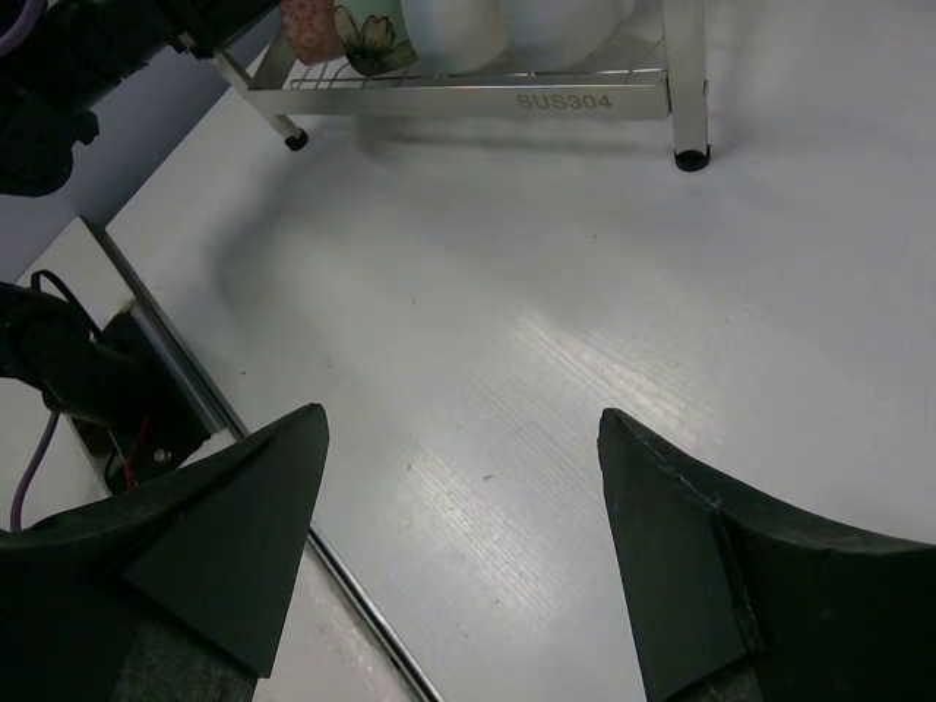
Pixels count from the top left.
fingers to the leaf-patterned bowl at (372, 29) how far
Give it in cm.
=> 37.0
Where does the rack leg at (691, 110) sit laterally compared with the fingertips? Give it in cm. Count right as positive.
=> 13.3
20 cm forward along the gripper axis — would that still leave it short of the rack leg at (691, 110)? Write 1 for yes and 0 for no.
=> 1
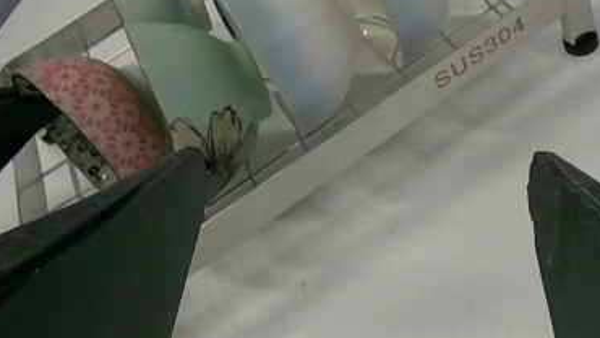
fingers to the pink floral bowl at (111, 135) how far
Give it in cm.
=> 25.2
